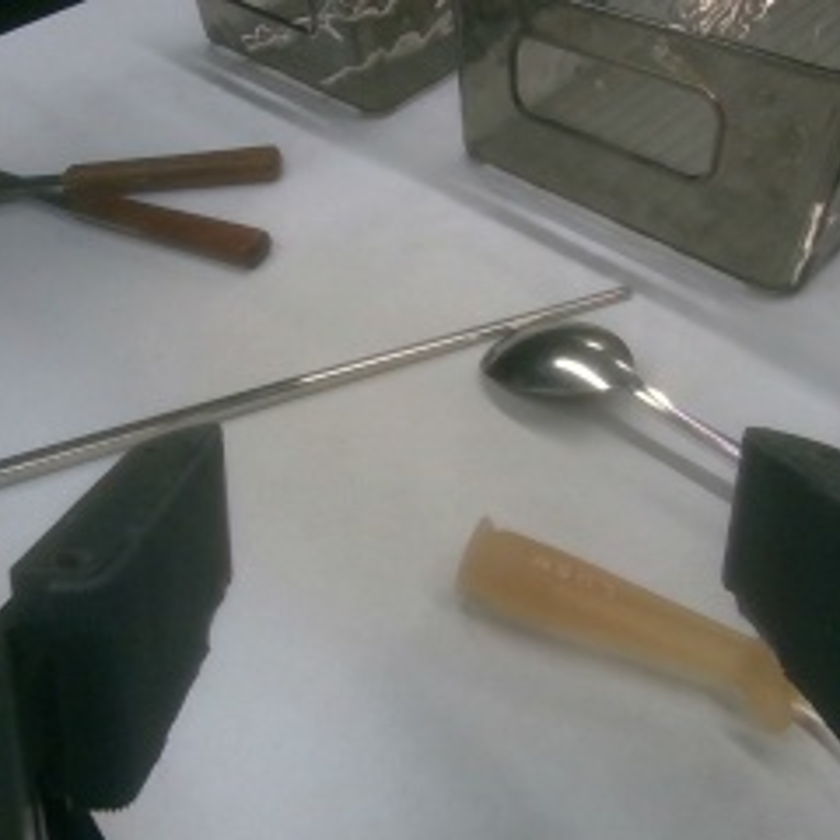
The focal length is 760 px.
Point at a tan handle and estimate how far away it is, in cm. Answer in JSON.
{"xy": [530, 582], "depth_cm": 18.1}
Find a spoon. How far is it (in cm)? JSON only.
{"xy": [561, 358], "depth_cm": 23.4}
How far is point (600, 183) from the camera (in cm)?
27.6
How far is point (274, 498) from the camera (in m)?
0.22
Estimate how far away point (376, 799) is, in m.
0.17
